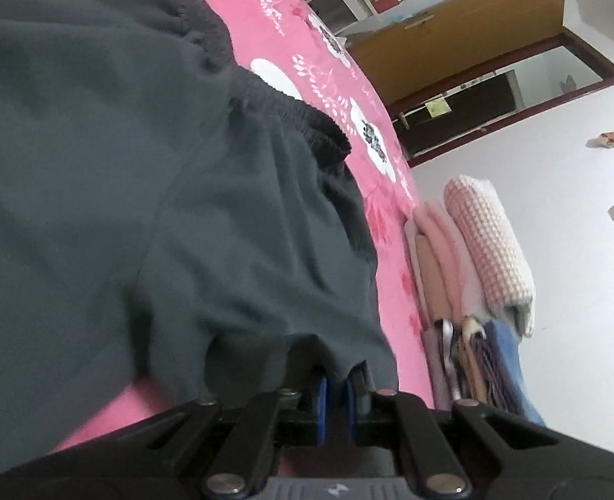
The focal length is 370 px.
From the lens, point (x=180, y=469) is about 6.1 cm away.
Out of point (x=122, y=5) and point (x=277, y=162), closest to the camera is point (x=122, y=5).
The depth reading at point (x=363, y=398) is 10.2 cm.
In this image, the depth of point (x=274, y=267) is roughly 26.5 cm.
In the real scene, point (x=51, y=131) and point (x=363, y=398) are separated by 18.5 cm, point to point.
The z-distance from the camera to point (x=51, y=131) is 14.8 cm.
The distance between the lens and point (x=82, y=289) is 14.3 cm.
